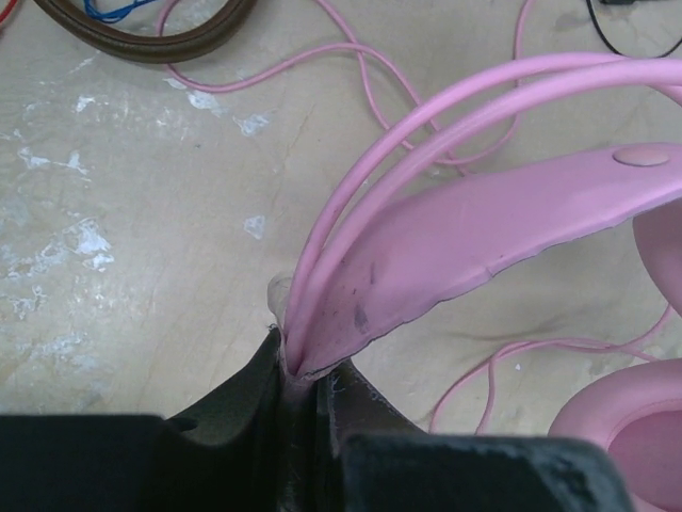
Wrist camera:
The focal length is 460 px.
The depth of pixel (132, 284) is 31.7 cm.
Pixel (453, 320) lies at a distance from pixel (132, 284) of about 24.6 cm.
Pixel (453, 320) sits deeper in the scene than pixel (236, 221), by 5.1 cm.
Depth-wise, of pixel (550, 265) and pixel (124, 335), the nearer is pixel (124, 335).
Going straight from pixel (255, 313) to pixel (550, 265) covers 24.4 cm.
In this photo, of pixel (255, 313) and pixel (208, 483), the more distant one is pixel (255, 313).
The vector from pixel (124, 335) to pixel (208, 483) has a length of 31.3 cm.
